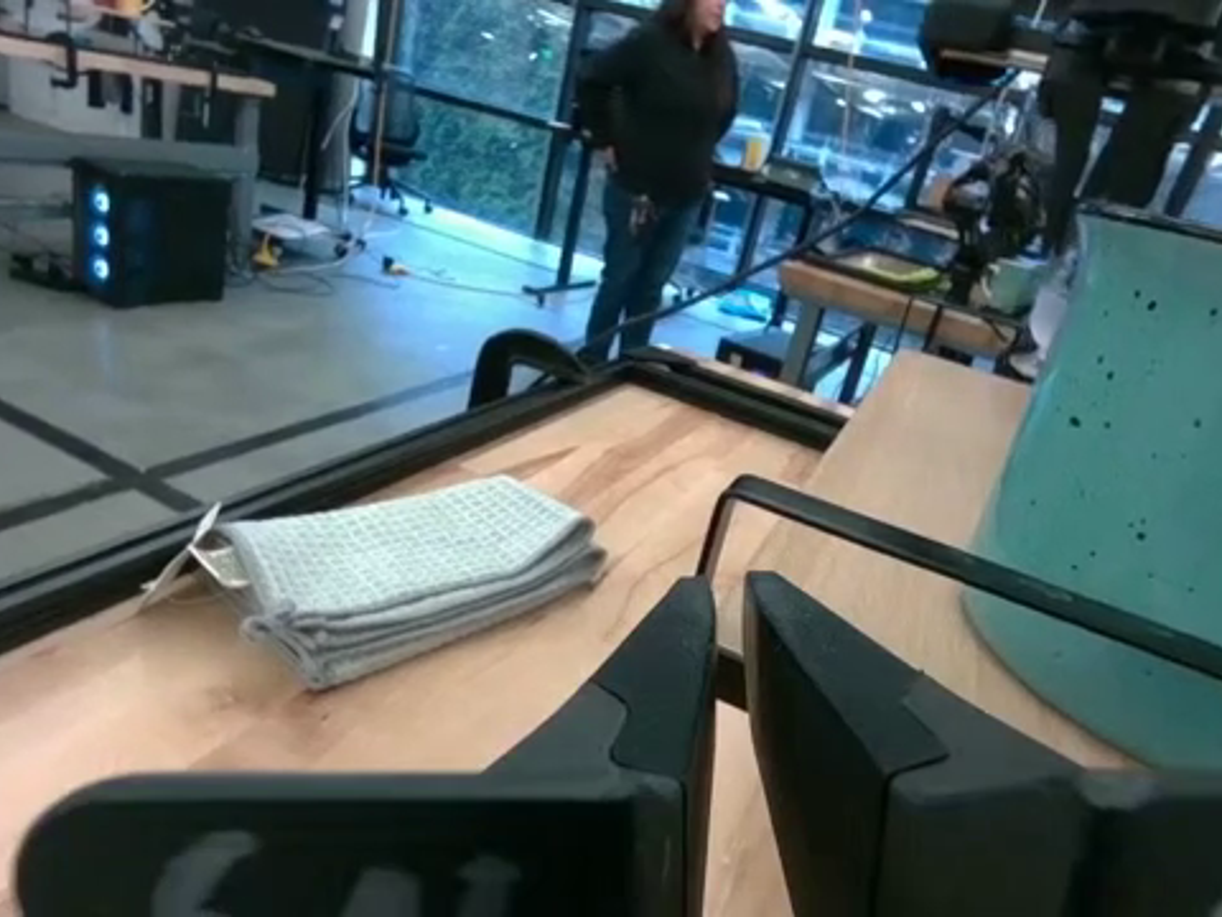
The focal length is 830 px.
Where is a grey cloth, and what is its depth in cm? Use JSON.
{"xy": [398, 574], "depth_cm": 38.4}
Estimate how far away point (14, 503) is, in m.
1.840
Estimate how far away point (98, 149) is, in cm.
304.5
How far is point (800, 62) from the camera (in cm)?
413.7
